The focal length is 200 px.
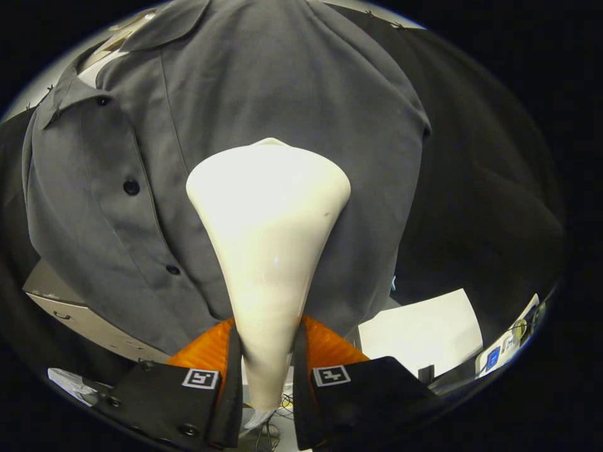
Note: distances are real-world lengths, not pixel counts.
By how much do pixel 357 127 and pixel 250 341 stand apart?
0.18 m

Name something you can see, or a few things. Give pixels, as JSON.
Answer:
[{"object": "grey shirt", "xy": [249, 88]}, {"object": "light grey cabinet", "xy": [80, 314]}]

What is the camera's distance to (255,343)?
9.9 centimetres

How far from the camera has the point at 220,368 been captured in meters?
0.06

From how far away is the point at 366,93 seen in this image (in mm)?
118

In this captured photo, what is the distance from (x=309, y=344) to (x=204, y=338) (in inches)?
2.41

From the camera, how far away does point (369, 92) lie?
11.7 cm

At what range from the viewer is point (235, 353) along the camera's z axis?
0.08 m

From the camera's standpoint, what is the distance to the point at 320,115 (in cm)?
12.7

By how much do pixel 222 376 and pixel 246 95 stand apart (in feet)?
0.62

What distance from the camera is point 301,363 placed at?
2.87 inches

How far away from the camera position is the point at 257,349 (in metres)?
0.10

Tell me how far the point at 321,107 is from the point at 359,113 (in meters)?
0.03

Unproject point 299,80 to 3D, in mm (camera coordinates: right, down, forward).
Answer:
(5, -123, 111)

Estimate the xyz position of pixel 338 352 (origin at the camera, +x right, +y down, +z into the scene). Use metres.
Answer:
(0.022, 0.073, 0.082)
